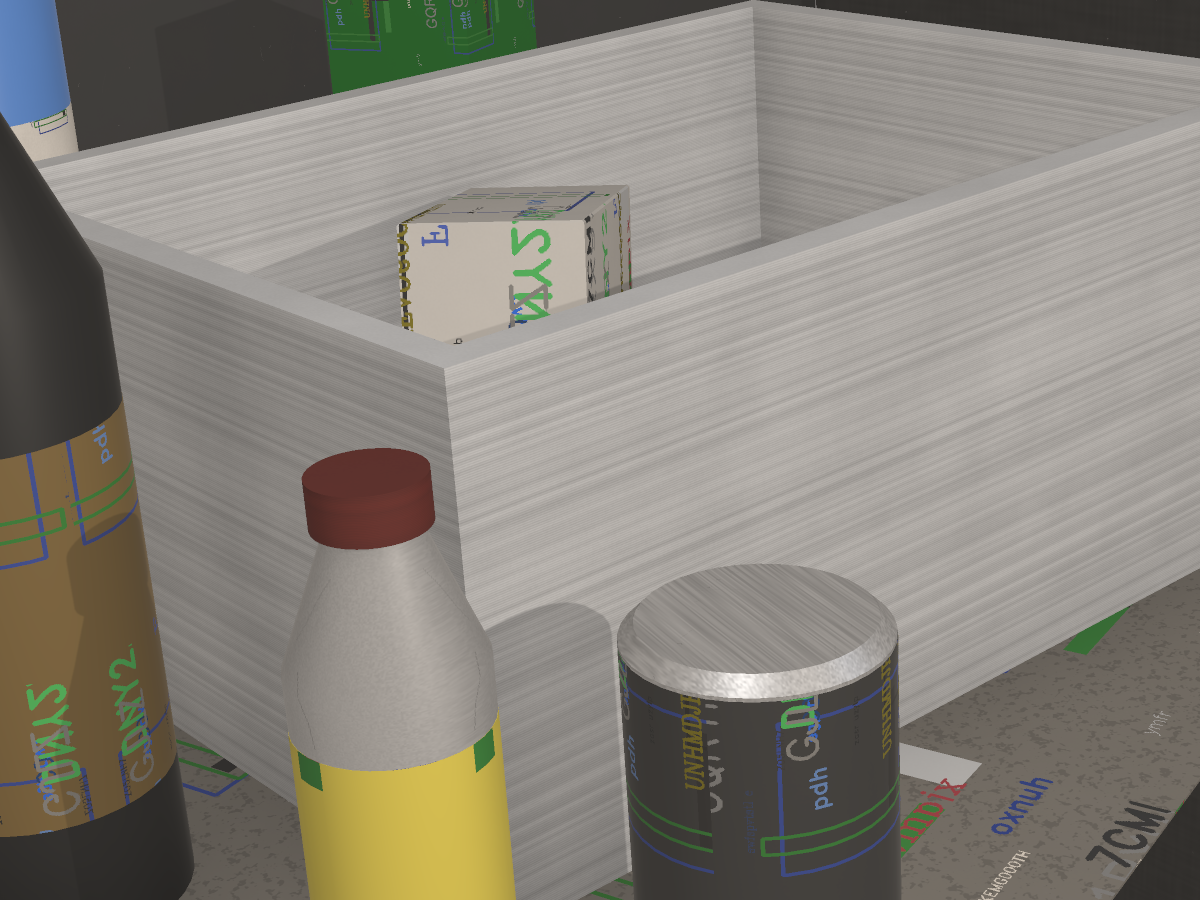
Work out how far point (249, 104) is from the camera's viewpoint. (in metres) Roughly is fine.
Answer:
around 1.22m
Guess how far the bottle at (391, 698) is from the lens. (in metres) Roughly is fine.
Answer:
around 0.49m
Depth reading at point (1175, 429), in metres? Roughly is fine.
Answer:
around 0.76m
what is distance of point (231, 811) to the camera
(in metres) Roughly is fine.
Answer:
around 0.67m
